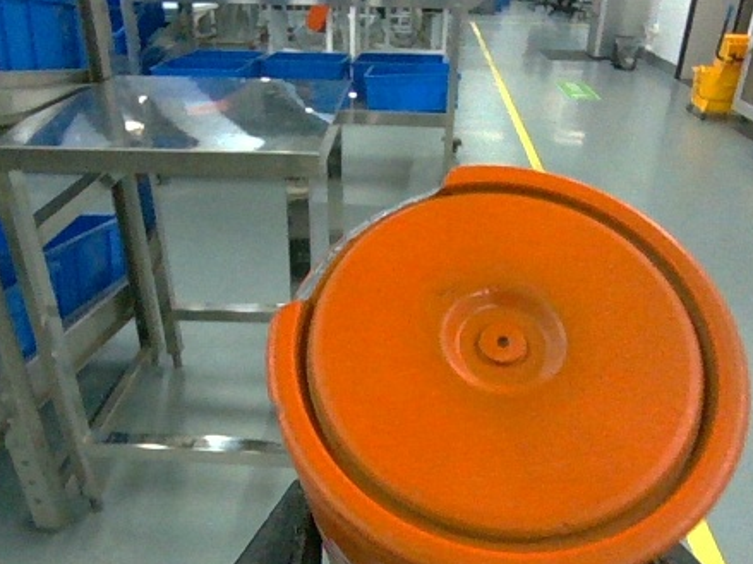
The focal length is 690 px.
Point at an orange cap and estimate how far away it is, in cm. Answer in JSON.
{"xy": [510, 384], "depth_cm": 6.5}
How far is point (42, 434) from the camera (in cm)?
129.9
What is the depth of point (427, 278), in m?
0.069
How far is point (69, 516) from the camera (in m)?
1.426
